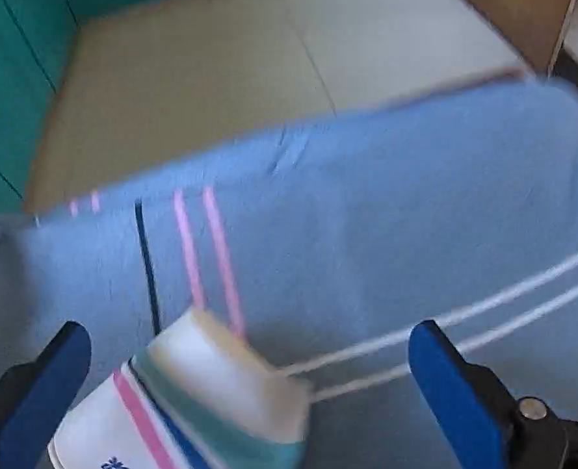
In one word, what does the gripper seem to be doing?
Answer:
Grasping
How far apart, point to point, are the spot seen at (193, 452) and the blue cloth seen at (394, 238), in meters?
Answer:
0.112m
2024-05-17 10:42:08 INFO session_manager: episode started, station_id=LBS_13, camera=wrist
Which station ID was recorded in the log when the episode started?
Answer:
LBS_13
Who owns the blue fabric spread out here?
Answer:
Can't tell from a photo.
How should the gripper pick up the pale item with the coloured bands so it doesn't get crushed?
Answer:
Close slowly and grip lightly.
